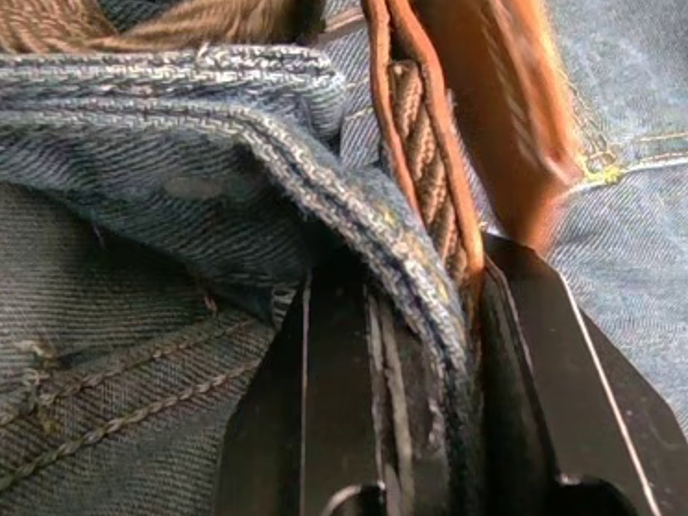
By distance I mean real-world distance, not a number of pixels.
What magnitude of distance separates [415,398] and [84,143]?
40 mm

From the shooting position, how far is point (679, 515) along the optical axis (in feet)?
0.185

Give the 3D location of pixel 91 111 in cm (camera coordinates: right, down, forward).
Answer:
(-2.3, -1.4, 6.7)

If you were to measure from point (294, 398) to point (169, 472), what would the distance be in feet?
0.141

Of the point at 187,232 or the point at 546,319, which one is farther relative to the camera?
the point at 187,232

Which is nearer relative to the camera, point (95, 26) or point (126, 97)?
point (126, 97)

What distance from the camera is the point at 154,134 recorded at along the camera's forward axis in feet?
0.225

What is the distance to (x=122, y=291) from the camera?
106 millimetres

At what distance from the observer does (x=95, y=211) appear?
0.285 feet

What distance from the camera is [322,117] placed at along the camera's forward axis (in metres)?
0.078

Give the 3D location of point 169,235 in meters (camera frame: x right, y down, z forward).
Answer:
(-0.021, -0.003, 0.089)

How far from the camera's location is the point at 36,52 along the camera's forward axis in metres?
0.075

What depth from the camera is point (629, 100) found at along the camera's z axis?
0.220m

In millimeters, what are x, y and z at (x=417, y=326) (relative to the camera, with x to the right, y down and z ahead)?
(7, 6, 68)

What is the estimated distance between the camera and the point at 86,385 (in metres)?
0.099

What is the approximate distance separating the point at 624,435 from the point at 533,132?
1.22 inches

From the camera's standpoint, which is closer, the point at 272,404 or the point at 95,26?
the point at 272,404

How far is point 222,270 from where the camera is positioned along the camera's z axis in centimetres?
9.4

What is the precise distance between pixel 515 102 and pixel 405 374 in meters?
0.030

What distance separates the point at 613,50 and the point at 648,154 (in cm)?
3.6

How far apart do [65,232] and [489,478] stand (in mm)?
70
